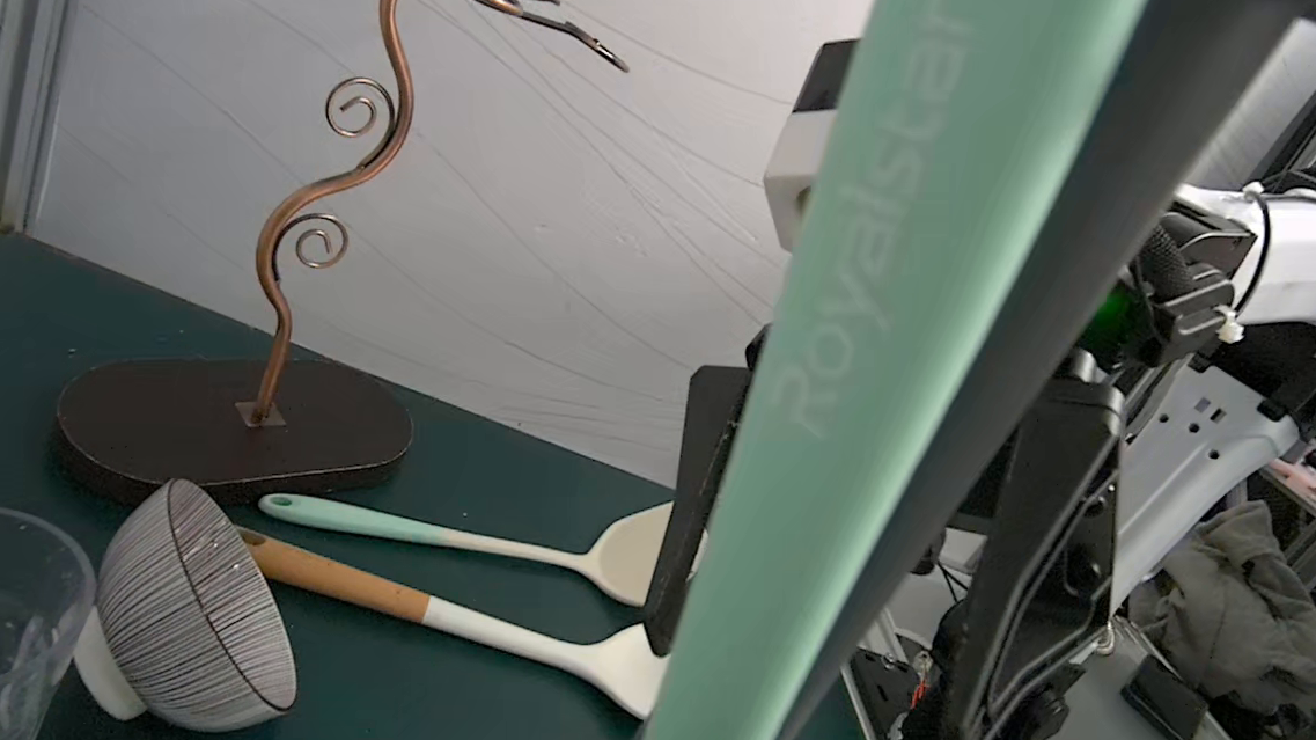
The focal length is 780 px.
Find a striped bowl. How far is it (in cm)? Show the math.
Position in the image: (205, 609)
Opposite edges: (123, 523), (223, 732)
Apparent size = sqrt((223 - 123)^2 + (732 - 523)^2) = 232 px
Physical size ≈ 9.2 cm
Distance = focal length * physical size / apparent size = 780 * 9.2 / 232 = 30.9 cm
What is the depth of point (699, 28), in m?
0.615
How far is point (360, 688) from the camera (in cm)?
41.2
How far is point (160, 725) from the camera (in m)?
0.348
